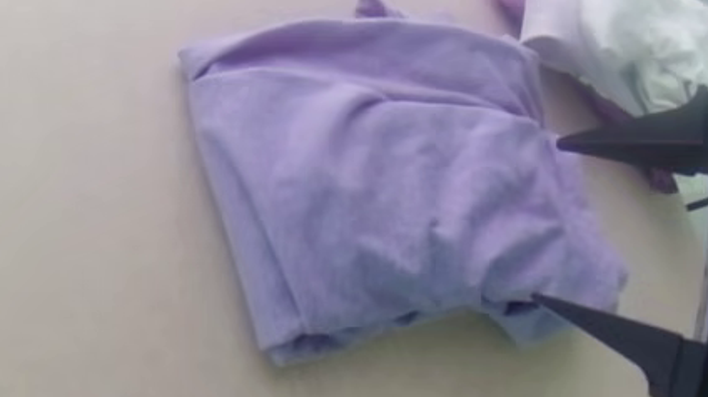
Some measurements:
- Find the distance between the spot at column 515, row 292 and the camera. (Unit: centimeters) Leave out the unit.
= 30.4
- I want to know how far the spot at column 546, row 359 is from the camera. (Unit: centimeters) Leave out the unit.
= 38.3
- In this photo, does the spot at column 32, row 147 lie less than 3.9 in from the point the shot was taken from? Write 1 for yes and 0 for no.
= 0
